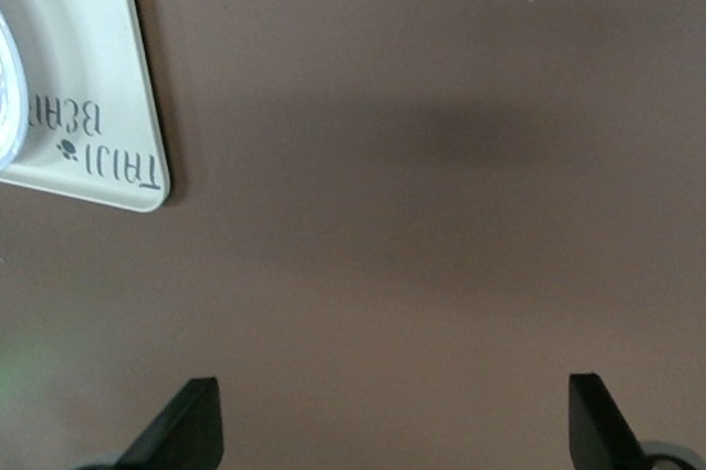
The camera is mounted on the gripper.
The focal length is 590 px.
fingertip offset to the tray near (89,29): Left: 23.7 cm, up: 12.9 cm and forward: 27.9 cm
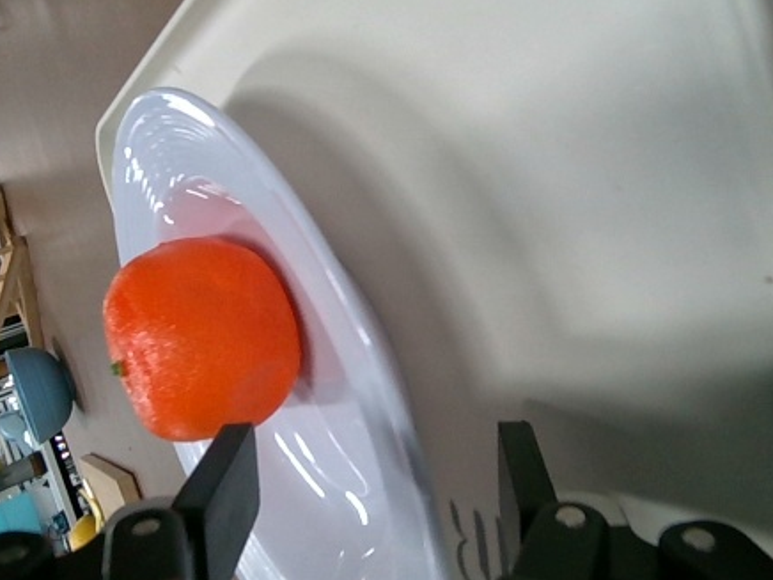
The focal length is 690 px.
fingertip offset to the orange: Left: 5.9 cm, up: 0.9 cm and forward: 5.9 cm
